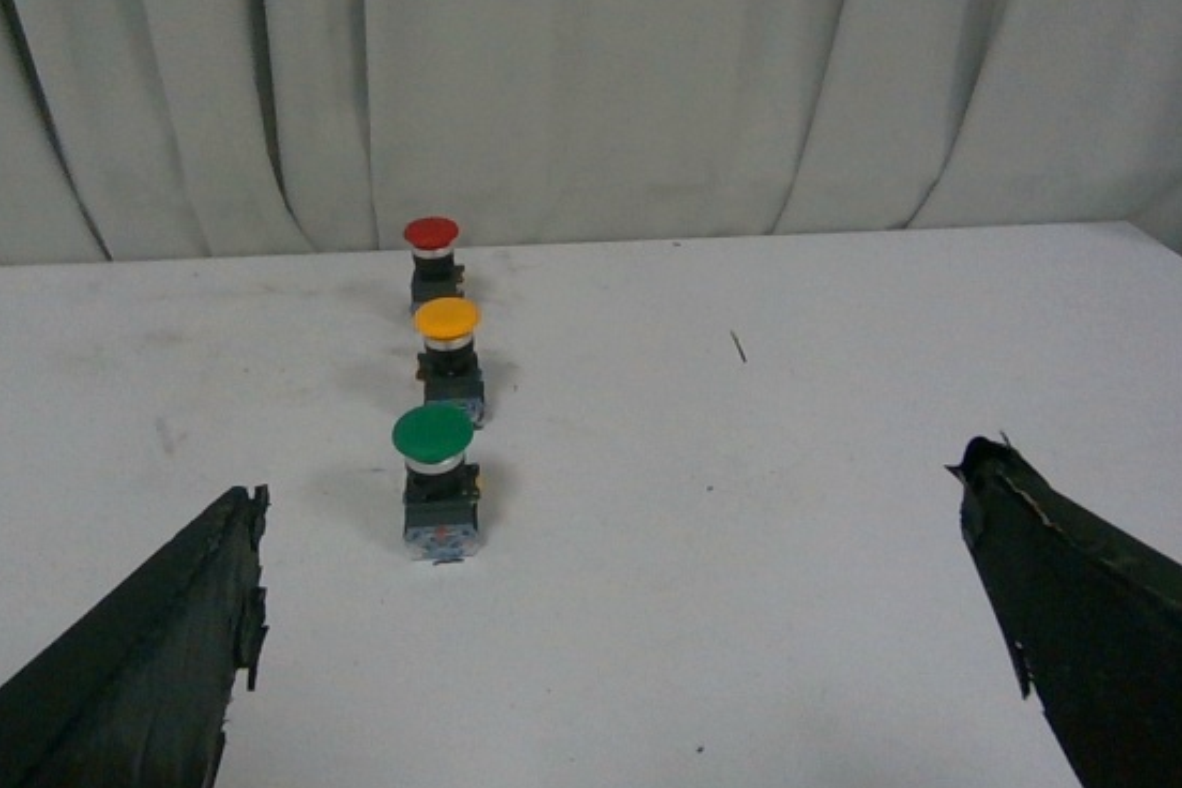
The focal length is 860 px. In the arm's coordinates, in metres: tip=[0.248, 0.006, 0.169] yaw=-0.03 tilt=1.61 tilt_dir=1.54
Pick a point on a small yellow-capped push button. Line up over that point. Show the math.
Small yellow-capped push button: pixel (446, 350)
Spot straight below the gripper: below the image
Gap right in the image ≈ -0.051 m
Gap up in the image ≈ 0.338 m
Image right, in the arm's axes = (cos(yaw), sin(yaw)) = (cos(-0.03), sin(-0.03)) = (1.000, -0.030)
Image up, in the arm's axes = (-sin(yaw), cos(yaw)) = (0.030, 1.000)
Move = gap right · image right + gap up · image up = -0.051 · (1.000, -0.030) + 0.338 · (0.030, 1.000) = (-0.041, 0.340) m
Goal = tip + move = (0.248, 0.006) + (-0.041, 0.340) = (0.207, 0.346) m
Length of the move = √((-0.041)² + 0.340²) = 0.342 m
Lined up before the move (within 0.02 m)? 0.342 ≥ 0.02, so no
